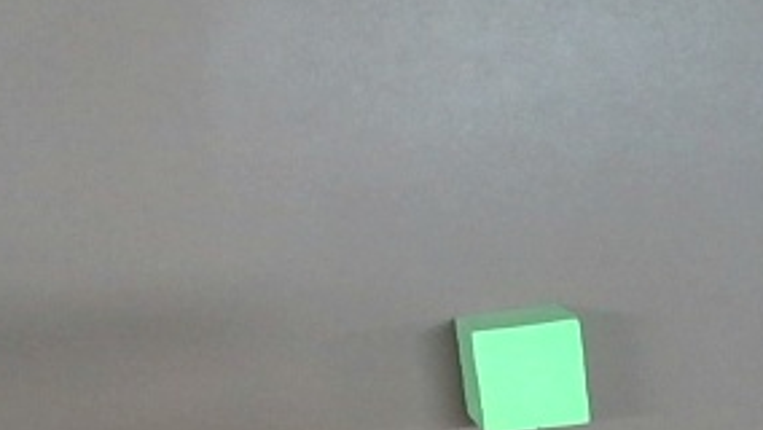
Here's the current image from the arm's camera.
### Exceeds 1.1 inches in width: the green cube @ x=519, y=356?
Yes

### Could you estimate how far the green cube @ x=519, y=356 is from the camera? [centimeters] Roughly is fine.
57 centimeters

